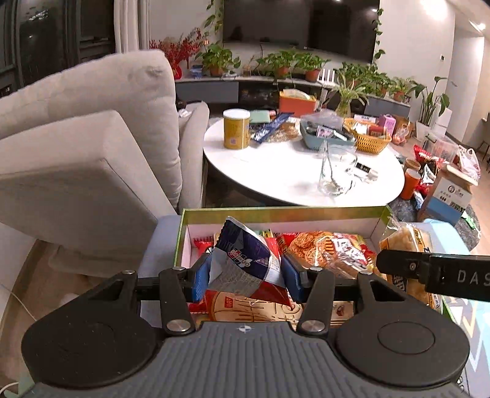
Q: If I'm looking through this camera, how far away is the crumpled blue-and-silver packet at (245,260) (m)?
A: In camera coordinates, the crumpled blue-and-silver packet at (245,260) has a depth of 0.126 m.
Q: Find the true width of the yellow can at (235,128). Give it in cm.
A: The estimated width of the yellow can at (235,128) is 8.0 cm.
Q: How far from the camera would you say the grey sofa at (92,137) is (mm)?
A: Relative to the camera, the grey sofa at (92,137) sits at a depth of 207 mm.
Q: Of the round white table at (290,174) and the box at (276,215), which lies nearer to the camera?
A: In the comparison between the round white table at (290,174) and the box at (276,215), the closer to the camera is the box.
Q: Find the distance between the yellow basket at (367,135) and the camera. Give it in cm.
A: The z-distance from the camera to the yellow basket at (367,135) is 75.3 cm.
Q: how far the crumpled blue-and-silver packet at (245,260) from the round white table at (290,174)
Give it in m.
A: The segment joining the crumpled blue-and-silver packet at (245,260) and the round white table at (290,174) has a length of 0.532 m.
